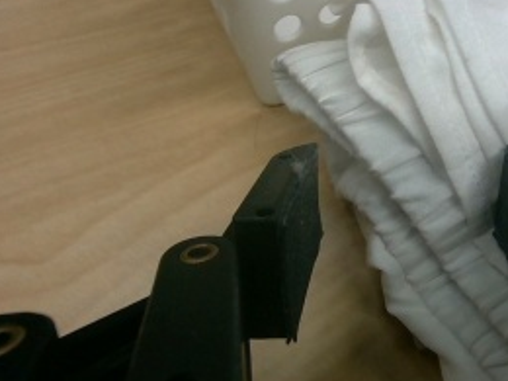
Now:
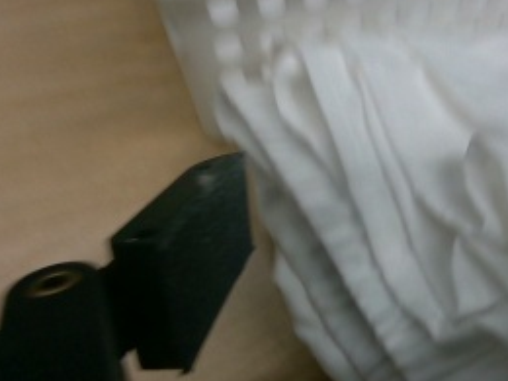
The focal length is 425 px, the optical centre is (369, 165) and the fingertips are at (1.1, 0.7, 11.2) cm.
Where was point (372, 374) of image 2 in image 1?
[476, 344]
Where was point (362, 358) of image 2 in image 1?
[467, 331]
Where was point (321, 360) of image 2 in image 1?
[420, 335]
